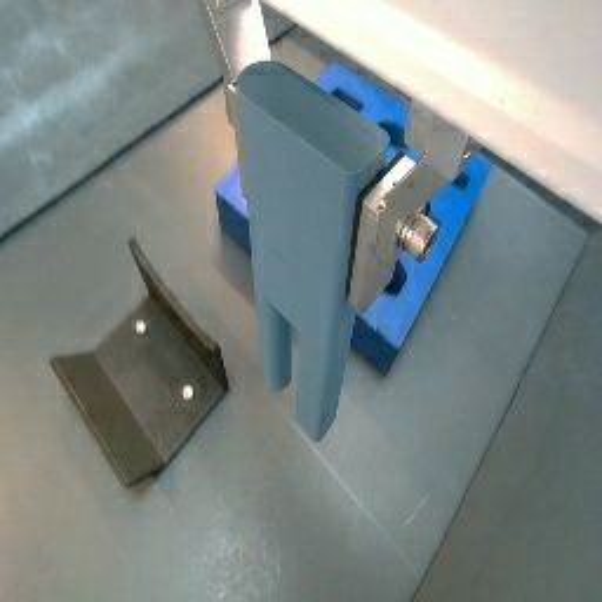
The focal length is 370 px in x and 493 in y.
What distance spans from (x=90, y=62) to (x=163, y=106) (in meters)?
0.09

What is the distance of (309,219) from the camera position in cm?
12.0

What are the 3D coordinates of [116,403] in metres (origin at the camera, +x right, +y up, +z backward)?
(-0.165, -0.072, -0.340)

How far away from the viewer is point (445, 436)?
35.0cm

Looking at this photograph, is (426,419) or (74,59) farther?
(74,59)

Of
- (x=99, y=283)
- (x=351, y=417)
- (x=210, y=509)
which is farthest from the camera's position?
(x=99, y=283)

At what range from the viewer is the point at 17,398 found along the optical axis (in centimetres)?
35.1

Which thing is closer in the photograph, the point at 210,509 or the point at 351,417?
the point at 210,509

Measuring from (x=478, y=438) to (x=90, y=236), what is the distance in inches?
17.82

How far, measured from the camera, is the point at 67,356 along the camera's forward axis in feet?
1.12

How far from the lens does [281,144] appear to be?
111 millimetres

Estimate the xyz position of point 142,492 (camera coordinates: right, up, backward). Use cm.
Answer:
(-13.4, -12.7, -32.2)

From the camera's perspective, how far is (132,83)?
48.2cm

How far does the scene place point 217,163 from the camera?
1.578ft

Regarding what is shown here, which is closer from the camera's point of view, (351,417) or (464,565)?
(464,565)

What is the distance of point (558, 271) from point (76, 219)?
1.895ft

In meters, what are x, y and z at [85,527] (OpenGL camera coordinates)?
(-0.177, -0.145, -0.310)

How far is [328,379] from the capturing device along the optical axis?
17.1 centimetres

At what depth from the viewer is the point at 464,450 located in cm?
34.5

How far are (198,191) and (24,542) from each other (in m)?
0.32

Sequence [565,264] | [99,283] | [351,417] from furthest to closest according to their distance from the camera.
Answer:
1. [565,264]
2. [99,283]
3. [351,417]

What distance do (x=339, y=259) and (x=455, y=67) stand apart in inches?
2.28

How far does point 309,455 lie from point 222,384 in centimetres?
9.5
